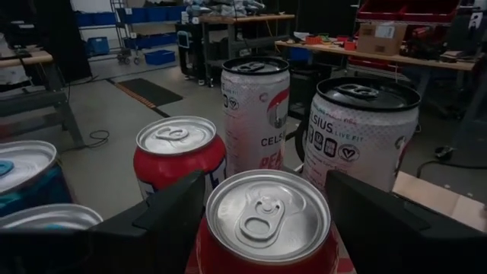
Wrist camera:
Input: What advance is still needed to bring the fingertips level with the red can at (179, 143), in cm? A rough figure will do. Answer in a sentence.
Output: Counting only the direction the gripper points, the red can at (179, 143) is ahead of the jaw tips by 5 cm.
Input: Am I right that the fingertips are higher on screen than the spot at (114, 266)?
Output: Yes.
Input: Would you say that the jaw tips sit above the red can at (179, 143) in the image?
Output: No.
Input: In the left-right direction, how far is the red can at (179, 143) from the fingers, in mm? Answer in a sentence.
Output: To line the gripper up with the red can at (179, 143), it needs to move 52 mm to the left.
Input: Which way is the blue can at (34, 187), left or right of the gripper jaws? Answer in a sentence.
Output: To reach the blue can at (34, 187), the hand has to go left.
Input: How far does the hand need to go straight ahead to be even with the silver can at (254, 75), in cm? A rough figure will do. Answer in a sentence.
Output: To be level with the silver can at (254, 75), the gripper must still advance 9 cm.
